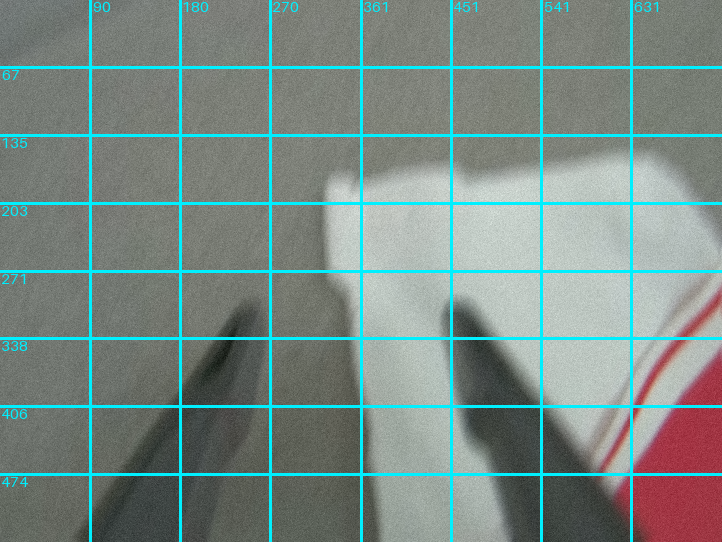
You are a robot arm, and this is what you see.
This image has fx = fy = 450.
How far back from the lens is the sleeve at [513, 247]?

approx. 15.4 centimeters

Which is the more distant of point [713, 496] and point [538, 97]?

point [538, 97]

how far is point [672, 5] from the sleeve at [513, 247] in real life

approx. 14.7 centimeters

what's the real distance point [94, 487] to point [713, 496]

approx. 19.6 centimeters

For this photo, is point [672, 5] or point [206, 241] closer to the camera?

point [206, 241]

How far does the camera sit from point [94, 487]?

approx. 13.1 centimeters

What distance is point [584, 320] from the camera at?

approx. 14.9 centimeters

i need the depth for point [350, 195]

approx. 15.4 centimeters

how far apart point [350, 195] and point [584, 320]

approx. 9.0 centimeters

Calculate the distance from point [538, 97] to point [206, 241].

approx. 13.7 centimeters

